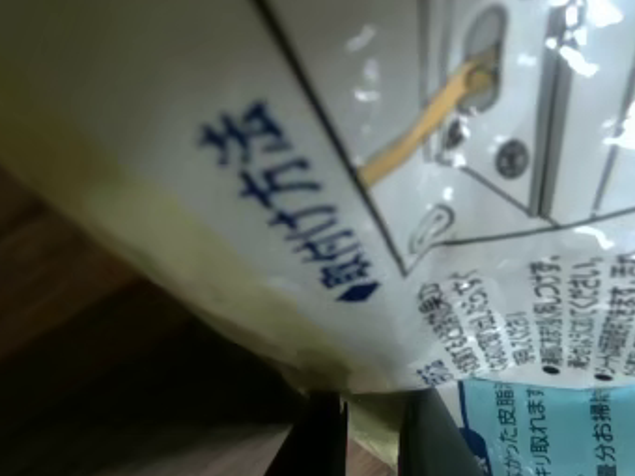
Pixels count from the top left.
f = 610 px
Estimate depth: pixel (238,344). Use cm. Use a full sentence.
As far as I can tell, pixel (238,344) is 7.4 centimeters from the camera.
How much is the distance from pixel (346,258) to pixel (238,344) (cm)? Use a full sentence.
Pixel (346,258) and pixel (238,344) are 2.0 centimeters apart.
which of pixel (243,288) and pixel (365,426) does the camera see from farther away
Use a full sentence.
As for pixel (243,288) and pixel (365,426), the farther away is pixel (365,426).
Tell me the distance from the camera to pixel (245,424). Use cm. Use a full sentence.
Measured from the camera, pixel (245,424) is 8.7 centimeters away.
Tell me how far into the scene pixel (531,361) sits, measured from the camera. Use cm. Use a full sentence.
From where the picture was taken, pixel (531,361) is about 8.8 centimeters away.
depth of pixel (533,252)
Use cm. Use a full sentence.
In this image, the depth of pixel (533,252) is roughly 6.6 centimeters.
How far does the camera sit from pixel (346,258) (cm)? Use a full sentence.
The camera is separated from pixel (346,258) by 6.1 centimeters.
